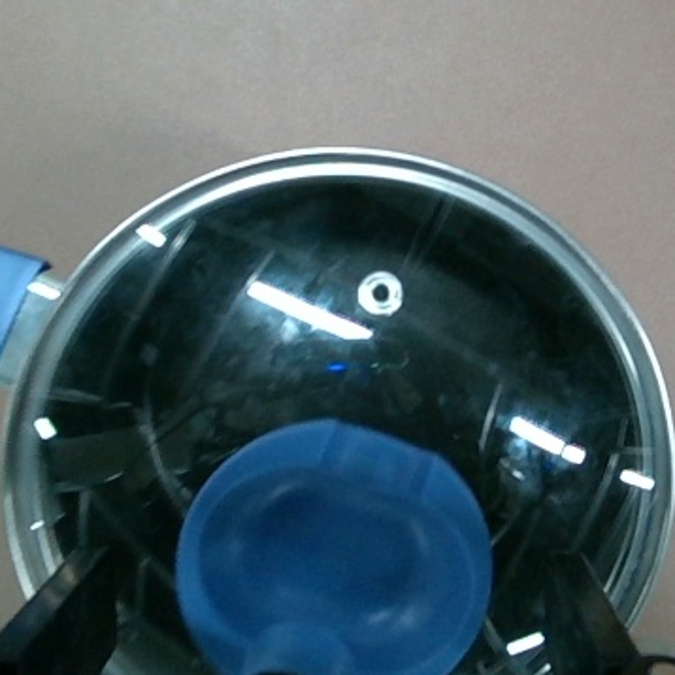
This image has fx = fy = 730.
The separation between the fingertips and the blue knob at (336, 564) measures 0.6 in.
